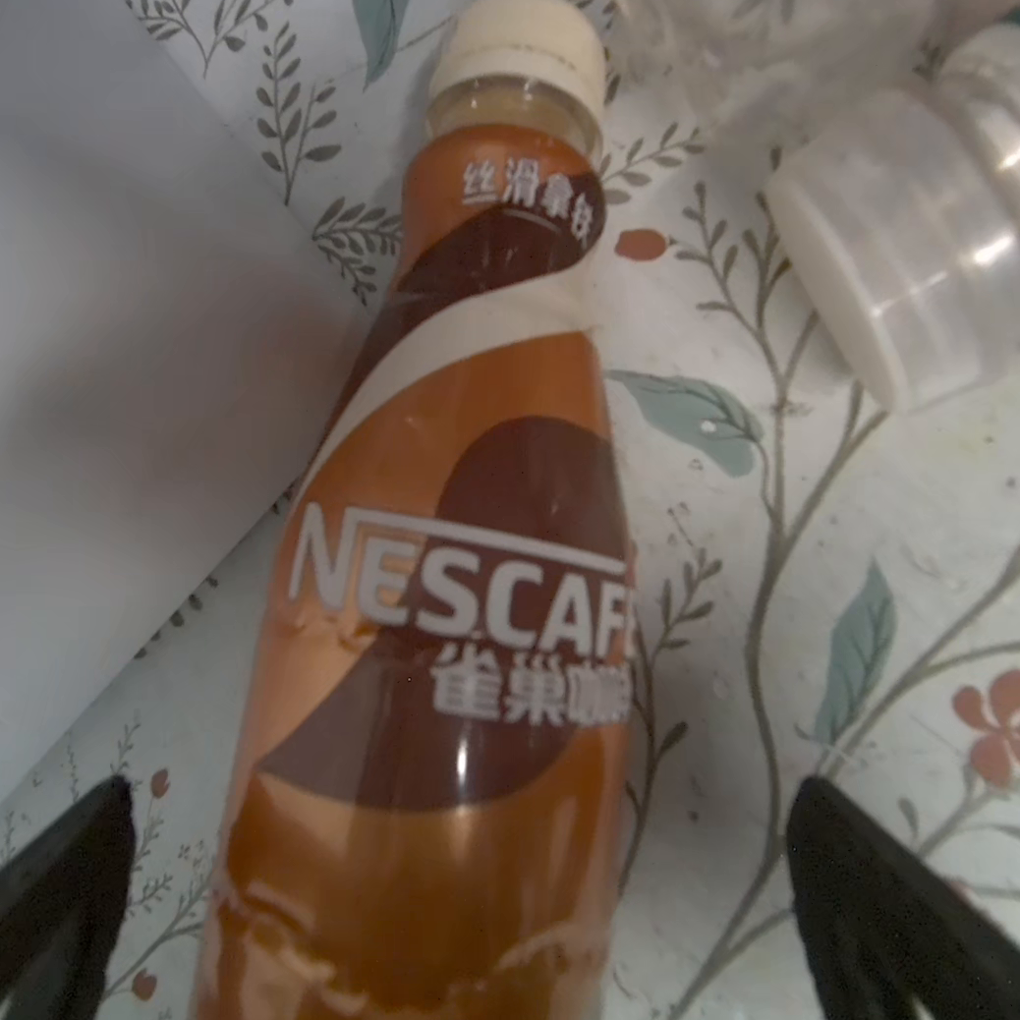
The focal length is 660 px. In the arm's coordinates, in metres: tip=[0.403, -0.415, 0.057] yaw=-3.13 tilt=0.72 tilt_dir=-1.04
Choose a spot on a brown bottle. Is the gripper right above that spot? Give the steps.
Brown bottle: at (413, 877)
Spot straight below the gripper: (451, 825)
Error right in the picture ≈ 0.004 m
Error up in the picture ≈ 0.003 m
Picture right, in the arm's axes = (cos(yaw), sin(yaw)) = (cos(-3.13), sin(-3.13)) = (-1.000, -0.012)
Picture up, in the arm's axes = (-sin(yaw), cos(yaw)) = (0.012, -1.000)
Move = error right × picture right + error up × picture up = 0.004 × (-1.000, -0.012) + 0.003 × (0.012, -1.000) = (-0.004, -0.003) m
Goal = tip + move = (0.403, -0.415) + (-0.004, -0.003) = (0.399, -0.418) m
Length of the move = √((-0.004)² + (-0.003)²) = 0.005 m
Lined up (within 0.02 m)? 0.005 < 0.02, so yes
